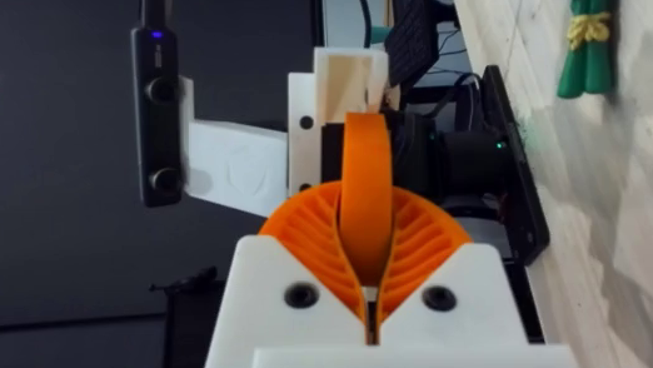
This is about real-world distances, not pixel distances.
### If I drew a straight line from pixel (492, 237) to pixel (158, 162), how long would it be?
Best guess: 36.6 centimetres.

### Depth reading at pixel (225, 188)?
I'd estimate 27.4 centimetres.

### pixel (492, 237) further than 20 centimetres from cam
Yes

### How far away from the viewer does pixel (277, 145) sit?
Pixel (277, 145) sits about 25.7 centimetres away.

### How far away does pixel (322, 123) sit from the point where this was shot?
That's 22.9 centimetres.

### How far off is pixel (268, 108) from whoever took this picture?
Depth: 129.7 centimetres.

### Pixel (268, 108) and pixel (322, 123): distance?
It's about 109.5 centimetres.

